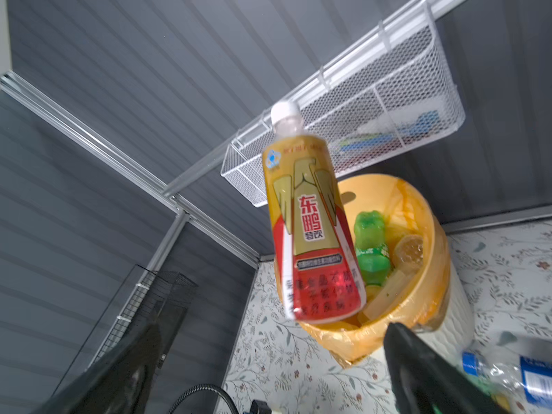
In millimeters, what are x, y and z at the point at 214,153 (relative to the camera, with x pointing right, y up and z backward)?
(-159, 131, -599)

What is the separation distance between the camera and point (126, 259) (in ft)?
2.309

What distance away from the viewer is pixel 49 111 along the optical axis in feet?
2.075

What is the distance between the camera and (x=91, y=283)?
2.076ft

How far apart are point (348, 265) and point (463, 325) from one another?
33.4cm

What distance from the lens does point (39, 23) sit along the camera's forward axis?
1.527ft

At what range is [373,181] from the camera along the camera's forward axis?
1.350ft

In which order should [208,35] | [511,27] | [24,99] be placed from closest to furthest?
[511,27] < [208,35] < [24,99]

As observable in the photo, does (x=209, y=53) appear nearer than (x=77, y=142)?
Yes

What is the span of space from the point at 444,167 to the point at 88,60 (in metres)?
0.793

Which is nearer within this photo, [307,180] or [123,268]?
[307,180]

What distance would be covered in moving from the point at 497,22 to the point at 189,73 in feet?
1.605

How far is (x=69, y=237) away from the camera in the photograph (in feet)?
2.030

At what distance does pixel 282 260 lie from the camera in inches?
8.04

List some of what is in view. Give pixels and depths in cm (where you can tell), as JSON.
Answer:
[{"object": "bin", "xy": [455, 286]}, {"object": "green bottle", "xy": [371, 243], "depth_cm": 41.8}]

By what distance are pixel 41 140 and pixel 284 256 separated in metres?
0.794

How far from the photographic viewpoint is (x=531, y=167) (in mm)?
431

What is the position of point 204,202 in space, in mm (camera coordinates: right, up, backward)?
(-260, 16, -839)
